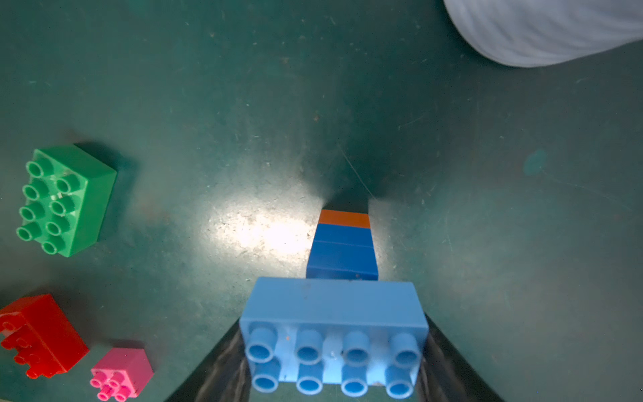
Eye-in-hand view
Prompt: What is the maximum extent of the long light blue lego brick at (x=291, y=307) in inches?
Response: 2.5 inches

